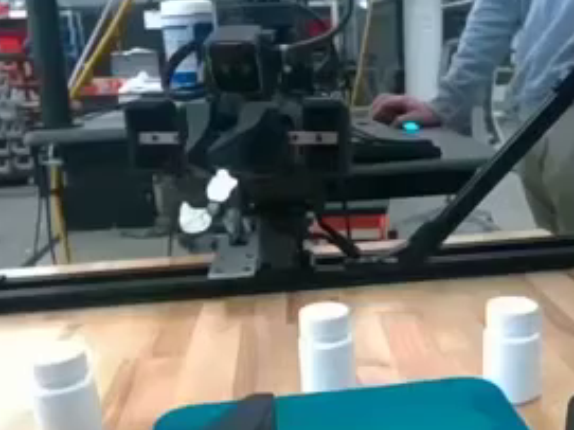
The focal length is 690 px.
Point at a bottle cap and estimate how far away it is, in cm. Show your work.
Location: (513, 310)
Opposite edges: (488, 317), (541, 317)
Size in pixels = 541 − 488 = 53 px
Actual size ≈ 4.4 cm
Distance from the camera = focal length × actual size ÷ size in pixels = 690 × 4.4 ÷ 53 = 57.3 cm
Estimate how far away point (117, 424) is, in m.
0.617
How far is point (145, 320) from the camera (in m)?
0.854
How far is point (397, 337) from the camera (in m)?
0.802
